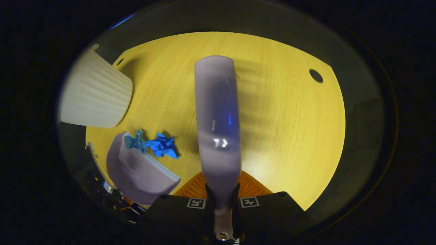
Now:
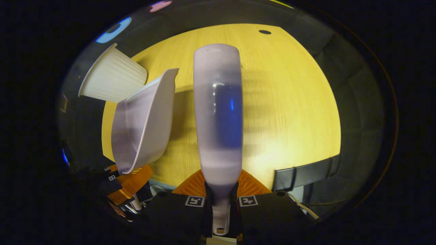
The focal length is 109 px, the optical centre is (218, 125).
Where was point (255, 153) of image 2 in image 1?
hidden
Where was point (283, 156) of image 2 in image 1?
hidden
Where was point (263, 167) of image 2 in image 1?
hidden
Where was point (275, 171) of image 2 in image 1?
hidden
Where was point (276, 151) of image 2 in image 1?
hidden
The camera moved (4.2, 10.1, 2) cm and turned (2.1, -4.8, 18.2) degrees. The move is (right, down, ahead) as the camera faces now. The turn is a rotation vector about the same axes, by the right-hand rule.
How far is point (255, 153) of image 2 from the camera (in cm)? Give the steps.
In image 1: hidden, so can't triangulate
Depth by eye ≈ 21.3 cm
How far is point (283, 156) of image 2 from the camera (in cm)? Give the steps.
In image 1: hidden, so can't triangulate
Depth by eye ≈ 19.8 cm
